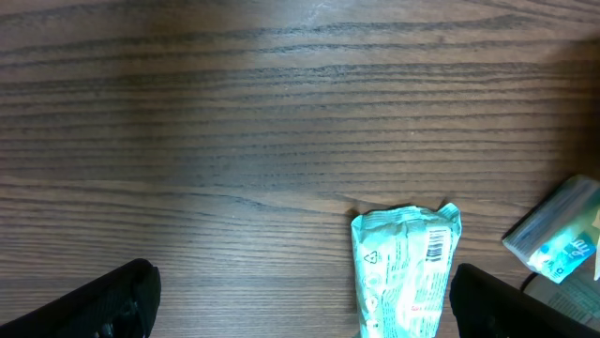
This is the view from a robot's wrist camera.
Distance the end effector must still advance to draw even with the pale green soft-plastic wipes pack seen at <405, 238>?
Still 3.5 inches.
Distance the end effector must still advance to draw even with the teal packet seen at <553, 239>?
Still 4.1 inches.
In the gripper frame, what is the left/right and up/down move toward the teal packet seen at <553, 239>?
To center the teal packet seen at <553, 239> on the tool axis, the gripper moves 7.2 inches to the right and 2.7 inches down.
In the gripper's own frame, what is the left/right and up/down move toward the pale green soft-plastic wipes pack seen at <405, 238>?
The alignment correction needed for the pale green soft-plastic wipes pack seen at <405, 238> in the gripper's frame is 2.7 inches to the right and 2.2 inches down.
